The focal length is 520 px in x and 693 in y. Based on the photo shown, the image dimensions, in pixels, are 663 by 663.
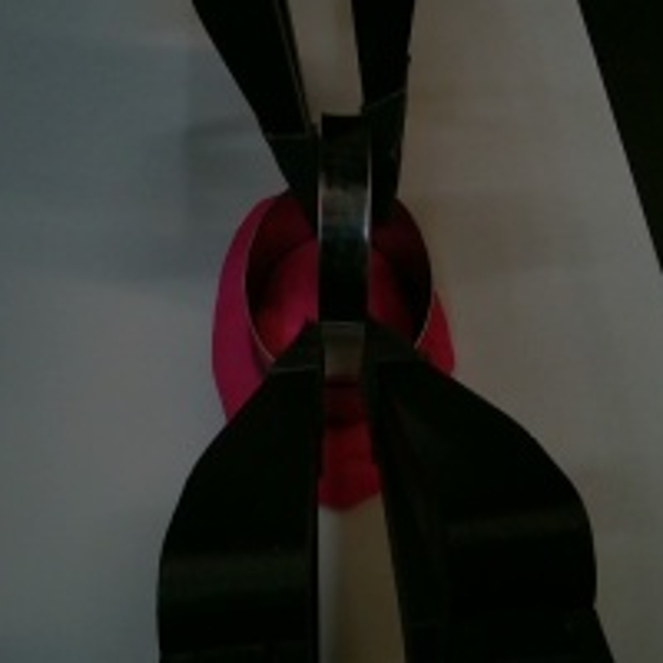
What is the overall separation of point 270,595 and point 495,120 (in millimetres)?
138

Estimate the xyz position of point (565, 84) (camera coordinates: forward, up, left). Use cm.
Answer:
(17.0, 6.2, -7.8)

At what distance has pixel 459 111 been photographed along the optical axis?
168 mm

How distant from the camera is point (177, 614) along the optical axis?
0.071 m

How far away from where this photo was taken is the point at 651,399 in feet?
0.484

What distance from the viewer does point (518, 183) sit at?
0.162 meters

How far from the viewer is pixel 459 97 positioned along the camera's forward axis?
16.9 cm

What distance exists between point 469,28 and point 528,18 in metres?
0.021

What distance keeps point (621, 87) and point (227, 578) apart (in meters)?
0.174

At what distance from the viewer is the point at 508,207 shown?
16.0cm

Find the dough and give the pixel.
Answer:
(233, 329)

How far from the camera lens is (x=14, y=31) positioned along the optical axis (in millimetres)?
173

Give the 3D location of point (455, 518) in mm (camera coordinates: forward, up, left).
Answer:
(76, -20, -18)

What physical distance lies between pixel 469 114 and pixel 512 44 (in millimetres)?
27

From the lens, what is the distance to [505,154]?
0.540 feet
